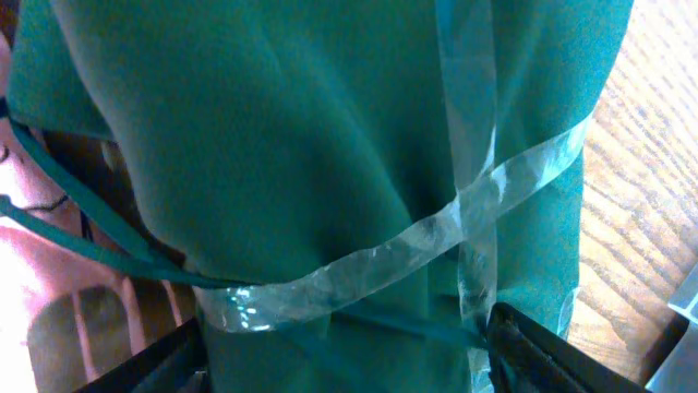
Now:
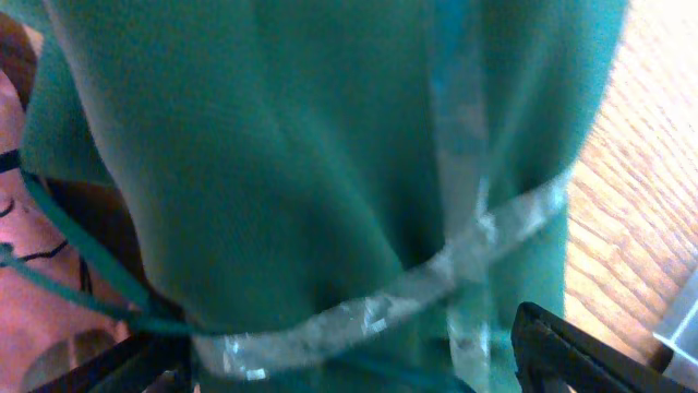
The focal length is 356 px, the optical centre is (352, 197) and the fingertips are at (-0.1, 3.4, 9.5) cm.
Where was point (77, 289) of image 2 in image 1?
[78, 237]
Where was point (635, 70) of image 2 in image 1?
[653, 22]
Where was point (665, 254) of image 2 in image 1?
[682, 222]
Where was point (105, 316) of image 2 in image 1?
[110, 272]
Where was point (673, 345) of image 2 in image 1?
[688, 315]
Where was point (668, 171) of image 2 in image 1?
[687, 133]
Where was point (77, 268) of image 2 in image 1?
[78, 220]
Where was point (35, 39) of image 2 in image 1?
out of view
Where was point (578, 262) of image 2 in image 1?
[592, 229]
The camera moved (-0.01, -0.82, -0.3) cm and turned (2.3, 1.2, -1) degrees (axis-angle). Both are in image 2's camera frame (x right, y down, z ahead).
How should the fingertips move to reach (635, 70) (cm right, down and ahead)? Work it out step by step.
Same point in image 1: (653, 22)
Lens distortion: small
Without the rotation = (653, 22) rotated by (-2.3, -1.2, 1) degrees = (638, 47)
Disparity in y = 47 − 70 = -23 px
Pixels from centre = 47 − 197 = -150 px
Depth = (focal length × move down − pixels from centre × move ahead) ÷ disparity = (356 × (-0.82) − (-150) × (-0.3)) ÷ (-23) = (-291.92 − 45) ÷ (-23) = -336.92 ÷ (-23) = 14.6 cm
Right of the camera ≈ 11.8 cm
Down from the camera ≈ -5.3 cm
Offset = (right, down, depth) − fingertips = (11.8, -5.3, 14.6) − (-0.1, 3.4, 9.5) = (11.9, -8.7, 5.1) cm
Between the fingers? no
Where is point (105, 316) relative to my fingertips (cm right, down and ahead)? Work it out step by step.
Same point in image 1: (110, 272)
Lens distortion: small
Without the rotation = (110, 272) rotated by (-2.3, -1.2, 1) degrees = (95, 284)
Disparity in y = 284 − 316 = -32 px
Pixels from centre = 284 − 197 = 87 px
Depth = (focal length × move down − pixels from centre × move ahead) ÷ disparity = (356 × (-0.82) − 87 × (-0.3)) ÷ (-32) = (-291.92 − (-26.1)) ÷ (-32) = -265.82 ÷ (-32) = 8.3 cm
Right of the camera = (x − centre x) × depth ÷ focal length = (105 − 352) × 8.3 ÷ 356 = -5.8 cm
Down from the camera = (y − centre y) × depth ÷ focal length = (316 − 197) × 8.3 ÷ 356 = 2.8 cm
Offset = (right, down, depth) − fingertips = (-5.8, 2.8, 8.3) − (-0.1, 3.4, 9.5) = (-5.7, -0.6, -1.2) cm
Between the fingers? no
